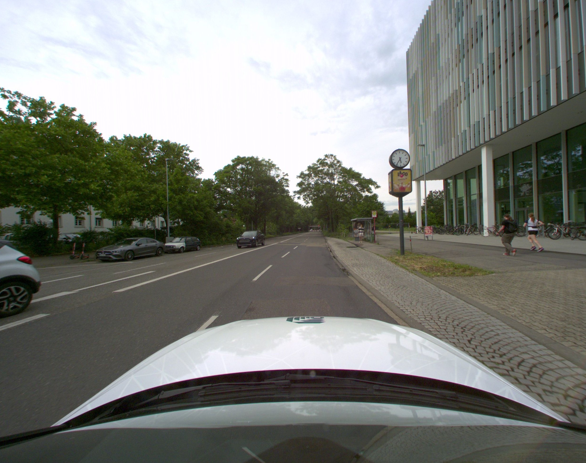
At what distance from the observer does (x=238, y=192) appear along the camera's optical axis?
1611 inches

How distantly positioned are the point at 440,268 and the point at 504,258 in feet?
11.0

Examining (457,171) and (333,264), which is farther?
(457,171)

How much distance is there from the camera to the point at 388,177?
11704mm

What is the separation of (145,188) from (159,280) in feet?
80.7

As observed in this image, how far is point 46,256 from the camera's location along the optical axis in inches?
210

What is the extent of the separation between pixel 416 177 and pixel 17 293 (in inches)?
1480

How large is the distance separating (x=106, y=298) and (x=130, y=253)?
1141 centimetres

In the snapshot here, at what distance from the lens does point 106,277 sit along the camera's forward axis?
8768 millimetres

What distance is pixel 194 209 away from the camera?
26194mm

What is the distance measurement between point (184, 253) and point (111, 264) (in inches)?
259

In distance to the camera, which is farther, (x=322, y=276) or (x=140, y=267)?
(x=140, y=267)

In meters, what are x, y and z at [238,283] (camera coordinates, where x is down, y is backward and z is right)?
(1.49, -6.78, -1.57)

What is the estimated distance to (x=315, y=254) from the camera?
578 inches

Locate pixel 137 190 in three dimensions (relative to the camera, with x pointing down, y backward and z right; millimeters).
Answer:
(-4721, -27806, -18247)

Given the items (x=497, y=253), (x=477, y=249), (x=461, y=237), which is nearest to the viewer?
(x=497, y=253)

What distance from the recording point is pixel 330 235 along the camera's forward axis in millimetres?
44793

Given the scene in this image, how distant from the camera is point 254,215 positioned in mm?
46049

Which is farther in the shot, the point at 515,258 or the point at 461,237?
the point at 461,237

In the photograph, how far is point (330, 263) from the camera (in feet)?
35.4

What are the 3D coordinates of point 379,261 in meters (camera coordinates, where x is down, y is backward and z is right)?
(1.36, -10.49, 4.05)

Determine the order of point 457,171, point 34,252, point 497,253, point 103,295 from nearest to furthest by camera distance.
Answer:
1. point 34,252
2. point 103,295
3. point 497,253
4. point 457,171

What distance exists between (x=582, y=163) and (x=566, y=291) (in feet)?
83.2
